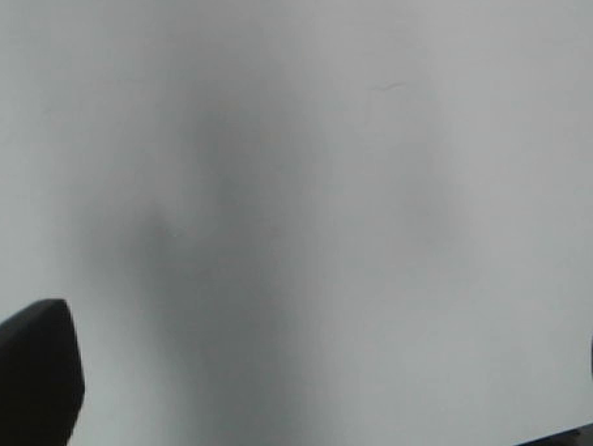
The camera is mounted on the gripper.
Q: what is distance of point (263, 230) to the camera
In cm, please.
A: 28.5 cm
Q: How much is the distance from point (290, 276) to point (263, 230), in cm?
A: 2.4 cm
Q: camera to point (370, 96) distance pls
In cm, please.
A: 29.1 cm
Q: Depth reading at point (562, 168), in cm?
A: 30.6 cm
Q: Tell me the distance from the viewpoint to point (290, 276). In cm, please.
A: 28.7 cm
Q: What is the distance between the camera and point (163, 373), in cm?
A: 28.0 cm
